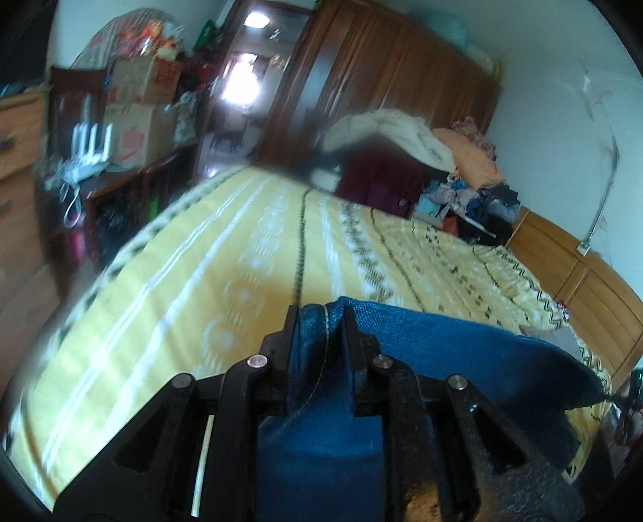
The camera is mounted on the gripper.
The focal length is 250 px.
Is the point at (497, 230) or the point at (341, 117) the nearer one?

The point at (497, 230).

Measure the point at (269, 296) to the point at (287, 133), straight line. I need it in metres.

About 1.68 meters.

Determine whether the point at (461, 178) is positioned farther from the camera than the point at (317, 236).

Yep.

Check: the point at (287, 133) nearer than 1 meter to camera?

Nope.

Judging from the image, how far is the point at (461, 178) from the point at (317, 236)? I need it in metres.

About 1.50 meters.

